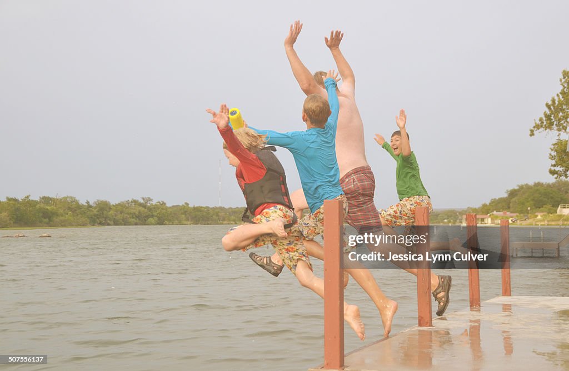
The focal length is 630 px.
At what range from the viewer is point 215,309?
16.4 metres

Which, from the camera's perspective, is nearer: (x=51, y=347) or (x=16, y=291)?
(x=51, y=347)

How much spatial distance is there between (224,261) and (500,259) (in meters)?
31.5

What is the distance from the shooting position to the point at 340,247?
185 inches

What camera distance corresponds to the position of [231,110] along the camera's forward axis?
522 cm

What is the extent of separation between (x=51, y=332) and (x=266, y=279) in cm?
1388

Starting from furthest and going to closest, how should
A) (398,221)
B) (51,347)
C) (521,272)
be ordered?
(521,272)
(51,347)
(398,221)

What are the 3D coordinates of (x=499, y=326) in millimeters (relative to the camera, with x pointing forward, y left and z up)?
(6926, -2350, -1537)

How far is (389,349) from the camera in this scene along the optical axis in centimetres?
554

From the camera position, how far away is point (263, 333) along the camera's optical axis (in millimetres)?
11859

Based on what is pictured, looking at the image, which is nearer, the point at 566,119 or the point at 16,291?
the point at 16,291

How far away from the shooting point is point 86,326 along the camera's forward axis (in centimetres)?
1402

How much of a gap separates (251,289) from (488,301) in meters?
13.3

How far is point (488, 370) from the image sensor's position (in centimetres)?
478

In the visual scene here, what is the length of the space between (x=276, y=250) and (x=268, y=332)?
6.97m

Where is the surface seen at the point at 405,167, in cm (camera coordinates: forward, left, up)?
(765, -146, 22)

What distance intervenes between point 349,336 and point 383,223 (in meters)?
4.23

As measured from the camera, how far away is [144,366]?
944 cm

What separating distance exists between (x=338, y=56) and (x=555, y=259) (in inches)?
1244

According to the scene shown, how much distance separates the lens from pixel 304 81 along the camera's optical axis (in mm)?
5766

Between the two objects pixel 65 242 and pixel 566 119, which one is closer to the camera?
pixel 566 119

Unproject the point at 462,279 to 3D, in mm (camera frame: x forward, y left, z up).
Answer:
(24875, -6981, -3692)

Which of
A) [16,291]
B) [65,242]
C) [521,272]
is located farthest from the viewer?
[65,242]
